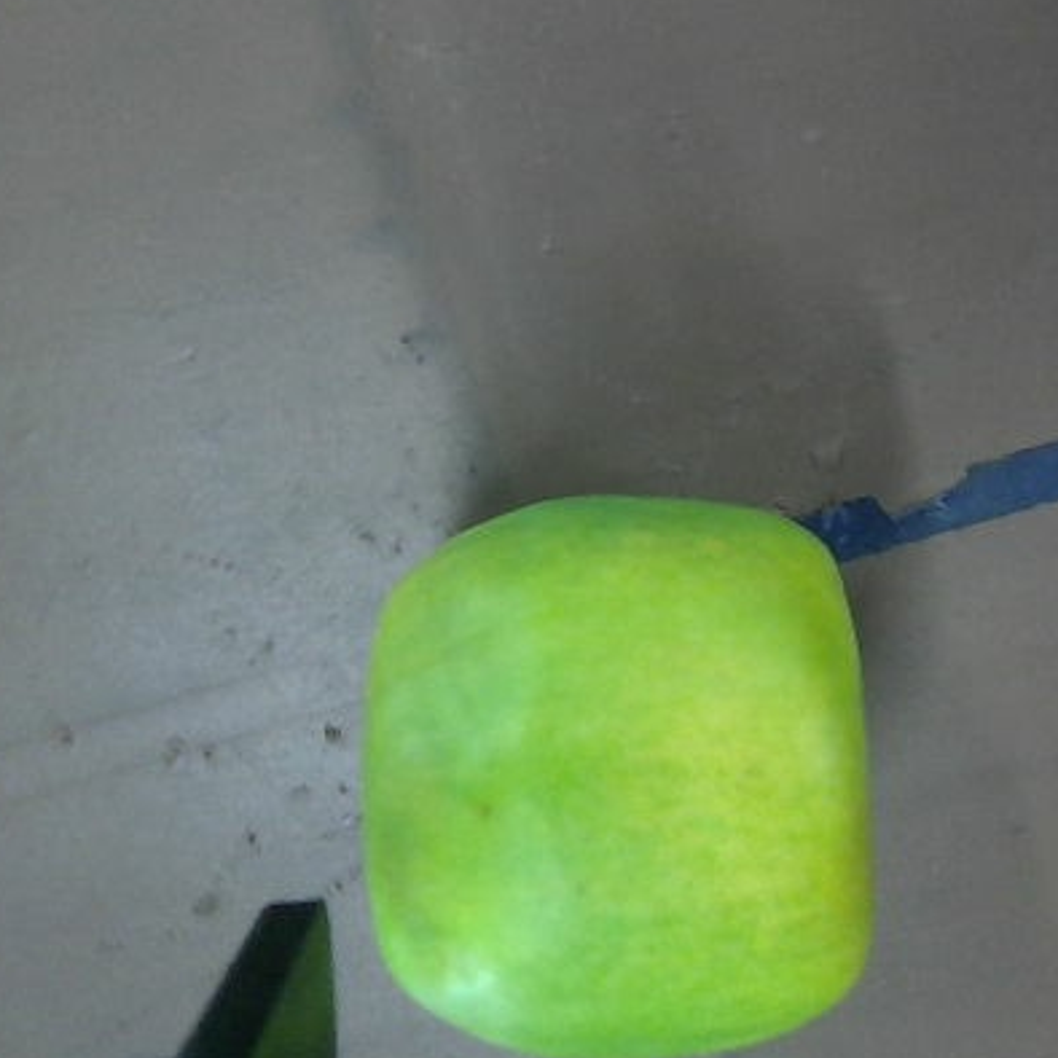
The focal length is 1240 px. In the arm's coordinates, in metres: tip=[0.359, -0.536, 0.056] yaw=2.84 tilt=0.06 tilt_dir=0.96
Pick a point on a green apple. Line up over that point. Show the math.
Green apple: pixel (616, 788)
Where the gripper would land: (707, 930)
Error right in the image: about -0.012 m
Error up in the image: about 0.024 m
Image right, in the arm's axes = (cos(yaw), sin(yaw)) = (cos(2.84), sin(2.84)) = (-0.955, 0.297)
Image up, in the arm's axes = (-sin(yaw), cos(yaw)) = (-0.297, -0.955)
Move = error right * image right + error up * image up = -0.012 * (-0.955, 0.297) + 0.024 * (-0.297, -0.955) = (0.004, -0.026) m
New position = tip + move = (0.359, -0.536) + (0.004, -0.026) = (0.363, -0.562) m
Length of the move = sqrt(0.004^2 + (-0.026)^2) = 0.026 m
Lined up already (within 0.02 m)? 0.026 >= 0.02, so no
